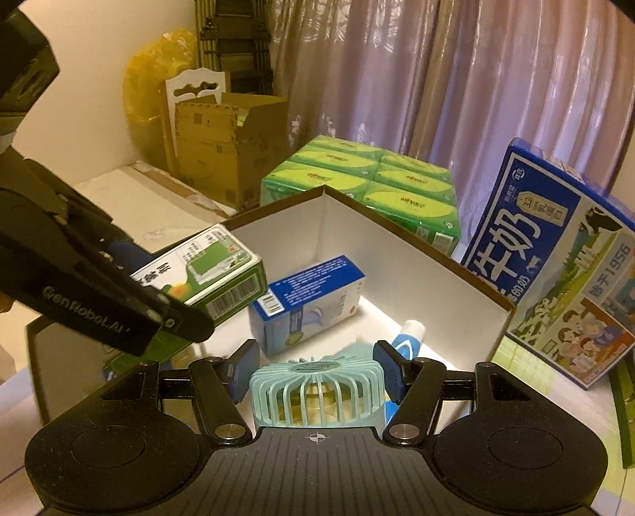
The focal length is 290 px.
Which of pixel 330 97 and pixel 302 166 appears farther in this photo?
pixel 330 97

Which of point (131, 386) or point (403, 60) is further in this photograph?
point (403, 60)

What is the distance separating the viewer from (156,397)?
0.215 ft

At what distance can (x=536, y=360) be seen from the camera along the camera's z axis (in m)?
0.317

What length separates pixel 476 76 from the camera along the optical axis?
0.869 meters

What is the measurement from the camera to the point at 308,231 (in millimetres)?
363

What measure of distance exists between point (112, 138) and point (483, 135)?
1.742m

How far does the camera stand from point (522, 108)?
2.684 ft

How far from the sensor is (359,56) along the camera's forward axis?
1136 millimetres

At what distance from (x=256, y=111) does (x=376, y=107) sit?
670mm

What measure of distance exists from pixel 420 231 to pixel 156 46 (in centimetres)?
138.7

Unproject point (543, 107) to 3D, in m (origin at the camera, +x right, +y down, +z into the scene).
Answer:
(0.873, -0.643, 0.762)

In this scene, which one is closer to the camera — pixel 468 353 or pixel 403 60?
pixel 468 353

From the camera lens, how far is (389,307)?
34.6 cm

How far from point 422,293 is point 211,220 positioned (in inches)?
32.32

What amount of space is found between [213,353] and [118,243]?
17.2cm

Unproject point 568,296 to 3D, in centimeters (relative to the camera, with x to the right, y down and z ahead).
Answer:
(29.7, 2.6, 25.7)

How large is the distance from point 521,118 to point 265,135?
1013 millimetres

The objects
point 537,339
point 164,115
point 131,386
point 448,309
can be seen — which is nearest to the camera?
point 131,386

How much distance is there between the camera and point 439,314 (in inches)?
11.55

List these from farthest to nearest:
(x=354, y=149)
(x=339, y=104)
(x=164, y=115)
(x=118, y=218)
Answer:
(x=339, y=104), (x=164, y=115), (x=118, y=218), (x=354, y=149)

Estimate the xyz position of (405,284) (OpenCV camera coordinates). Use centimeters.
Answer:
(9.4, 1.2, 31.2)

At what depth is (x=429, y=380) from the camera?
0.263ft
